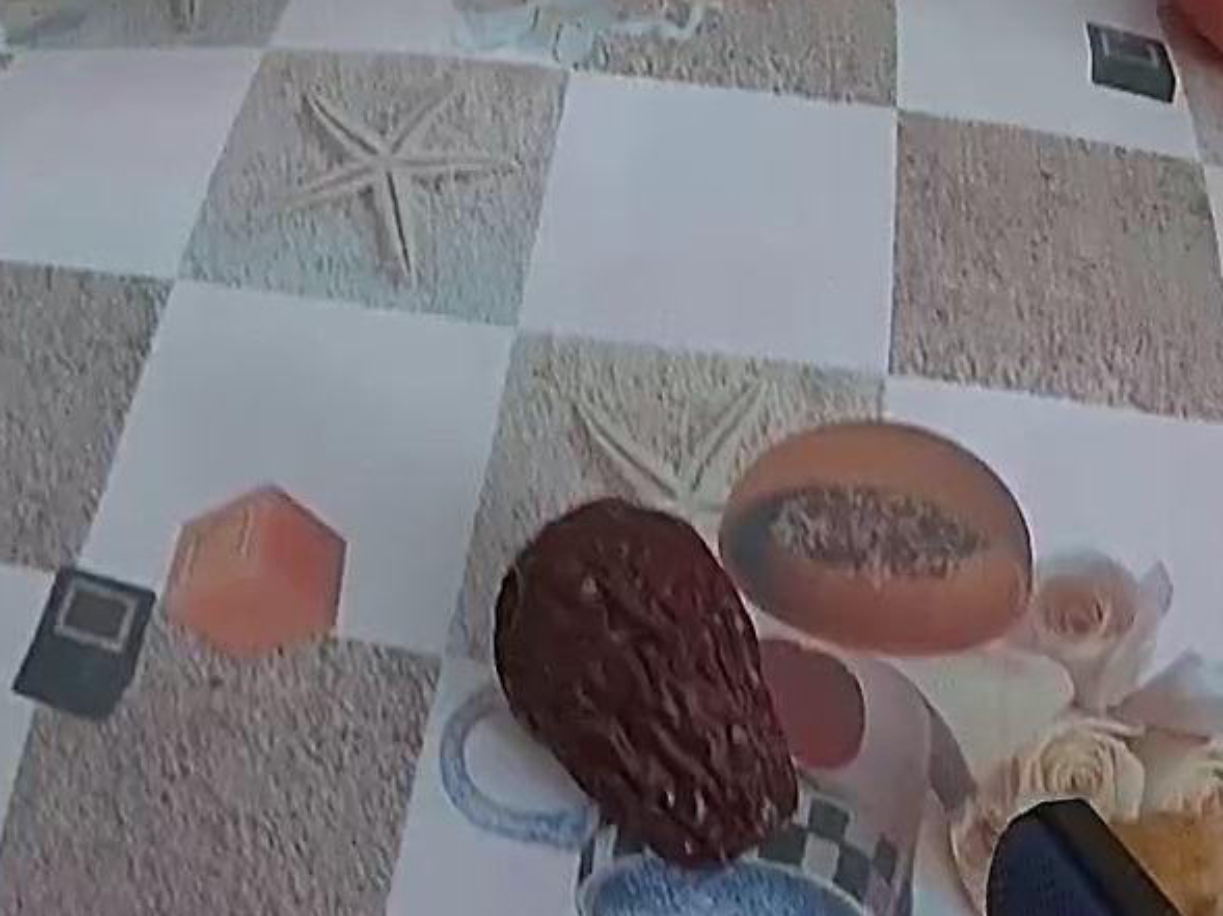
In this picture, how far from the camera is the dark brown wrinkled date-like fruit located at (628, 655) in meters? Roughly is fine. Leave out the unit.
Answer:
0.17
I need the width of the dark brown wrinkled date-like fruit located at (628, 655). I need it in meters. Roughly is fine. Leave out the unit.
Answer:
0.03
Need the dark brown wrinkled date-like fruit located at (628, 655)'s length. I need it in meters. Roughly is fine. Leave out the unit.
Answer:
0.05
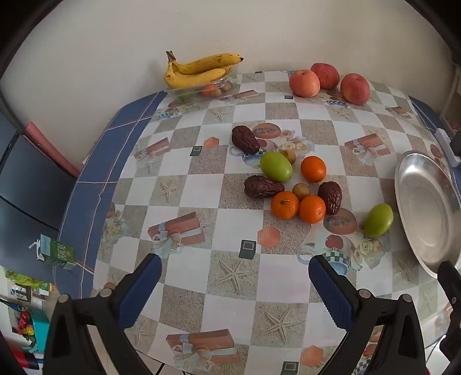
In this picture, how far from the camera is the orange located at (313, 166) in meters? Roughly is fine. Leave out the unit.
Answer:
0.22
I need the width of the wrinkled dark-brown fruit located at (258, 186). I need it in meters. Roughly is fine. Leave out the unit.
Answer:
0.03
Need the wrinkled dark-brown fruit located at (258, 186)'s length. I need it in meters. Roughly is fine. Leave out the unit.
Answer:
0.06
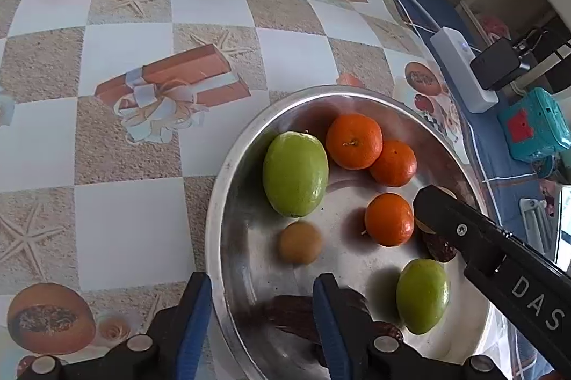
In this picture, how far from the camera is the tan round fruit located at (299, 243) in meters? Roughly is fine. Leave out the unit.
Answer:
0.19
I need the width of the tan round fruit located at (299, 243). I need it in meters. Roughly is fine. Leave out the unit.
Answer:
0.03
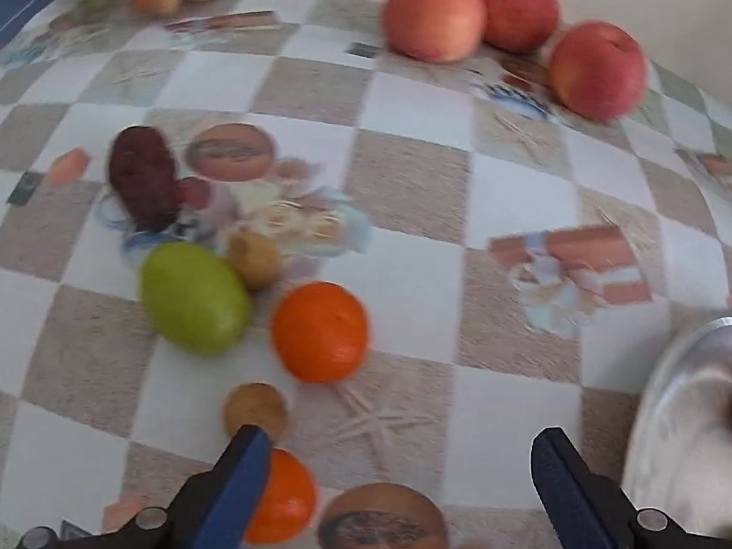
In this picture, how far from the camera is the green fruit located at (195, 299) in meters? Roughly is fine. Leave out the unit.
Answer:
0.15
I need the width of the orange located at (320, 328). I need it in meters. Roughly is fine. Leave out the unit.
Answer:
0.04
